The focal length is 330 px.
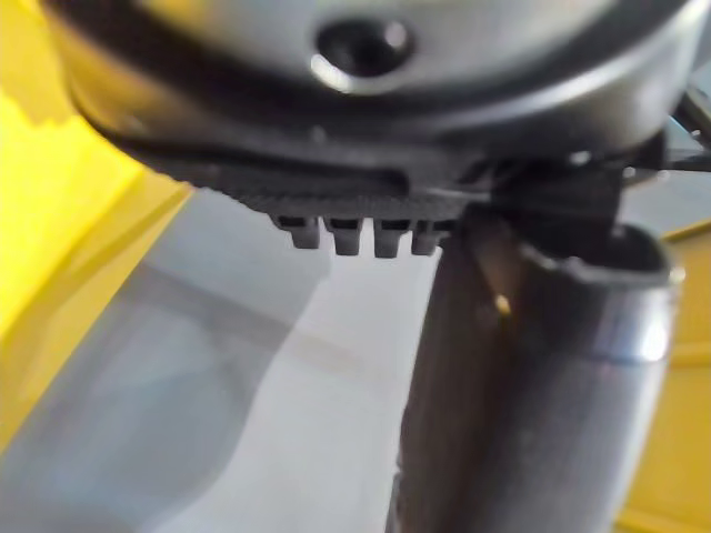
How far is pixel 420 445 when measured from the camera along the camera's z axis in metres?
0.068

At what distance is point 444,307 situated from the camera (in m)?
0.062

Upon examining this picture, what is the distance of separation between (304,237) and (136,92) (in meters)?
0.082

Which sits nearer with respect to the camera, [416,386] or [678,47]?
[678,47]

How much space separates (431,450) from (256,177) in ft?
0.191

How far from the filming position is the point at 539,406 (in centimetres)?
4.7

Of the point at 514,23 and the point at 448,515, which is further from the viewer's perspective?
the point at 448,515

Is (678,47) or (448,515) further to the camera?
(448,515)

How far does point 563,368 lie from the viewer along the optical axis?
0.145 ft

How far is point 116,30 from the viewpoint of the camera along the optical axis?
3.9 centimetres

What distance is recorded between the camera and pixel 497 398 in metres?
0.050

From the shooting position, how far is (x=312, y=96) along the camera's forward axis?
0.144ft

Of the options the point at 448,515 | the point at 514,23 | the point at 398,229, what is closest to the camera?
the point at 514,23

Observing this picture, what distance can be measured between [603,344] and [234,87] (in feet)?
0.190

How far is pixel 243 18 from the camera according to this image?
1.53 inches

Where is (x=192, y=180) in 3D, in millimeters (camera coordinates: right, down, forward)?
(-30, -18, 56)

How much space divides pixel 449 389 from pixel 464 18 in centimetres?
5.4

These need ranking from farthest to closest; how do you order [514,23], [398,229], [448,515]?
[398,229], [448,515], [514,23]

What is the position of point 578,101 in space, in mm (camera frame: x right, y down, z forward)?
(27, -24, 43)

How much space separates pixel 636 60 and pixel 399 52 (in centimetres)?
2.9

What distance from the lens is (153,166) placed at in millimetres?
53

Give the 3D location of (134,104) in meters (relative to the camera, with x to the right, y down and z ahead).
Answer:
(-0.031, -0.024, 0.044)
